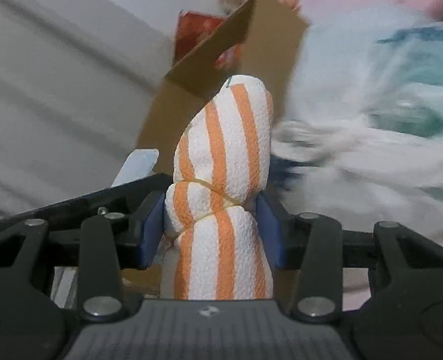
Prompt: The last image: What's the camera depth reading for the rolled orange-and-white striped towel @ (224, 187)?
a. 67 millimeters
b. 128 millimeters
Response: b

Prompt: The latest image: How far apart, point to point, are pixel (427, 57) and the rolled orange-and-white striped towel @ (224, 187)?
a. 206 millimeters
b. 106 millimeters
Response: a

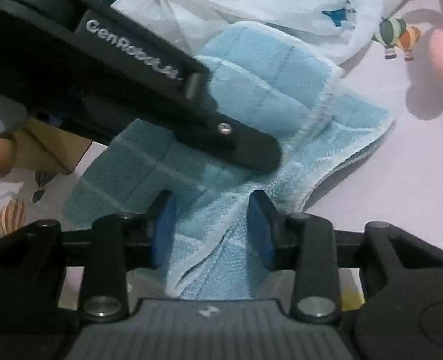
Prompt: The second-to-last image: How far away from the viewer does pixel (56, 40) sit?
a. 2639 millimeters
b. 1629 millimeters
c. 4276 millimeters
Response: b

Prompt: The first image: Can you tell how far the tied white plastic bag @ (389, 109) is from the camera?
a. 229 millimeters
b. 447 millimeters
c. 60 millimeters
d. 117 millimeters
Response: a

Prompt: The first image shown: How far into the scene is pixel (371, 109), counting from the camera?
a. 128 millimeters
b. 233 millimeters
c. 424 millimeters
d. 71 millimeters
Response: b

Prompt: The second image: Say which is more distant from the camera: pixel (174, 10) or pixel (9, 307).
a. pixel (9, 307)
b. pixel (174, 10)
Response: b

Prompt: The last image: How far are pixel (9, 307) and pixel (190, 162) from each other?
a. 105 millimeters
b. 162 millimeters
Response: a

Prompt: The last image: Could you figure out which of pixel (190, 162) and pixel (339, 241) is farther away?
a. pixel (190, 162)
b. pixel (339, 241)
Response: a

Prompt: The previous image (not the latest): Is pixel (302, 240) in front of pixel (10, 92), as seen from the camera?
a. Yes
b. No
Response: a

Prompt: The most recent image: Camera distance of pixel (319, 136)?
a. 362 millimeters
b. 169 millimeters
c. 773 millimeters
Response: b

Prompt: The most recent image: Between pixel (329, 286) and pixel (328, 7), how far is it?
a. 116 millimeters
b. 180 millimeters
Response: b

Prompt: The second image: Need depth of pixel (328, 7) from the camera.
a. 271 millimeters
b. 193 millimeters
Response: b

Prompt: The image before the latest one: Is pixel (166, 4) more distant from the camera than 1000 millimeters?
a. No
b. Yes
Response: b

